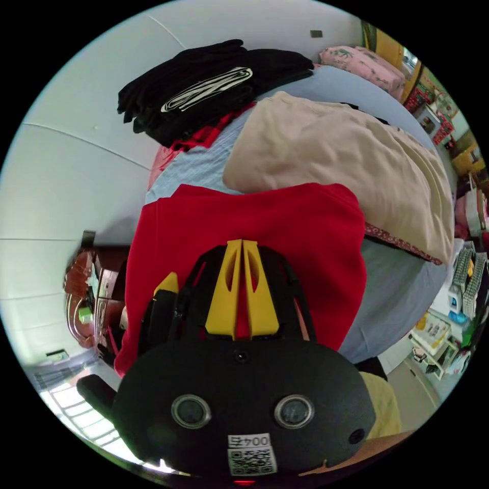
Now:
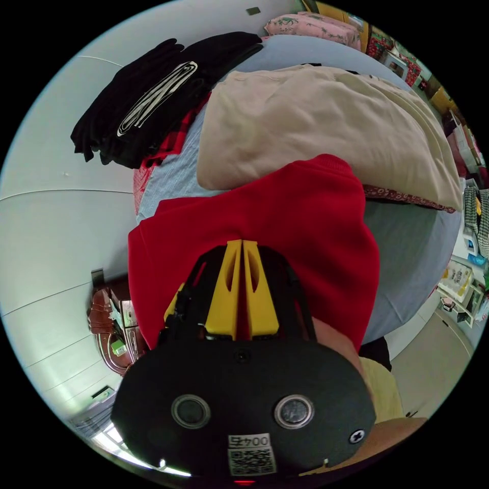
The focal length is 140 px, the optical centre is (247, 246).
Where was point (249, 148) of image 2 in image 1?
[276, 165]
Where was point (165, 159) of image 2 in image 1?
[193, 148]
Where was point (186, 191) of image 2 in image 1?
[204, 184]
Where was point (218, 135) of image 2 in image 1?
[253, 144]
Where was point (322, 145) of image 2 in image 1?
[337, 179]
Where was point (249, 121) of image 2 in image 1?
[283, 142]
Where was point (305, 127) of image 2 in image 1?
[327, 161]
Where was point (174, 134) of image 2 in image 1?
[210, 129]
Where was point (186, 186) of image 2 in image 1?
[205, 179]
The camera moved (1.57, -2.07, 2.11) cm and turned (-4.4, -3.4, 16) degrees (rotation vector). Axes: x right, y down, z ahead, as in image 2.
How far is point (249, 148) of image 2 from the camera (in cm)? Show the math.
Same point in image 1: (276, 165)
Lens distortion: too large to triangulate
Estimated depth ≈ 16.6 cm
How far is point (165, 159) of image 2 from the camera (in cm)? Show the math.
Same point in image 1: (193, 148)
Lens distortion: too large to triangulate
Estimated depth ≈ 37.5 cm
